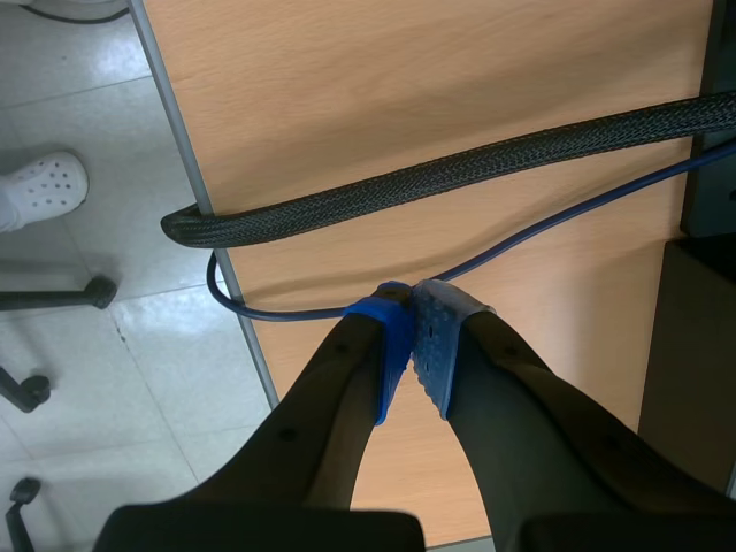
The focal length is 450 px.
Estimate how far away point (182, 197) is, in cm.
98.4
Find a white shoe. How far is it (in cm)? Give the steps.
Pixel: (50, 186)
Opposite edges: (32, 163), (50, 218)
Size in the image = √((50 − 32)² + (218 − 163)²) = 58 px
Physical size ≈ 11.3 cm
Depth = focal length × physical size ÷ size in the image = 450 × 11.3 ÷ 58 = 87.7 cm
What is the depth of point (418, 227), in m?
0.23
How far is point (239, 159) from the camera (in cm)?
21.7
